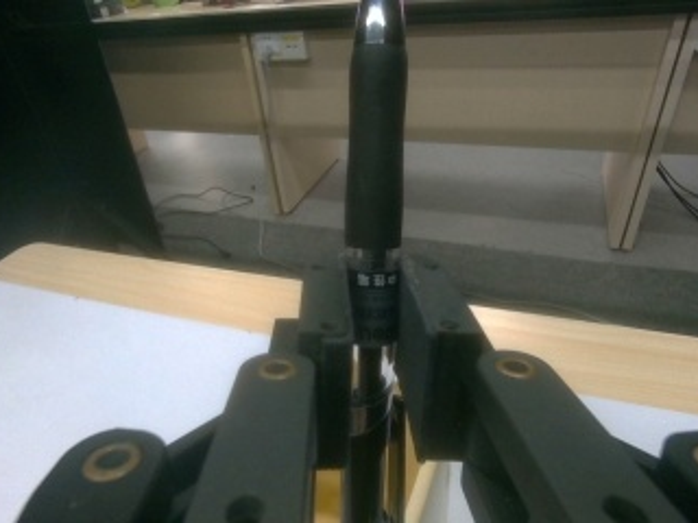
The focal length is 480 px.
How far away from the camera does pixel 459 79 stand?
55.76 inches

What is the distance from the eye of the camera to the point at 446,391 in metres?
0.08

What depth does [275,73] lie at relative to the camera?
1533mm

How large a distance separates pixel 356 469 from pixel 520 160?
91.30 inches

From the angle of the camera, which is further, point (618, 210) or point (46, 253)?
point (618, 210)

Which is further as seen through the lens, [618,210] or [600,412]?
[618,210]

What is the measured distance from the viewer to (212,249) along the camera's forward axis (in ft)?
5.93

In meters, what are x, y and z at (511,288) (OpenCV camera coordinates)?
(0.558, 0.094, 1.659)

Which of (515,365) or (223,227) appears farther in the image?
(223,227)

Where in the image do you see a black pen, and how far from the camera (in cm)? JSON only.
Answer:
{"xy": [374, 142], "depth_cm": 9.4}

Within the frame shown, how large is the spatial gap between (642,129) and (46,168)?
1.70 m

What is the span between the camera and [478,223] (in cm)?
180.3

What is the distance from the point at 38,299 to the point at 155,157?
2237 millimetres

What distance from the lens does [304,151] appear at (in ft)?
6.24

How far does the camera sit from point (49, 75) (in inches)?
45.88

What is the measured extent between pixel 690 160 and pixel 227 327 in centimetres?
235.4

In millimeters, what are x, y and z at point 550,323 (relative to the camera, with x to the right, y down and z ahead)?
(171, 53, 410)

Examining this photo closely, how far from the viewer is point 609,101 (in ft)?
4.50
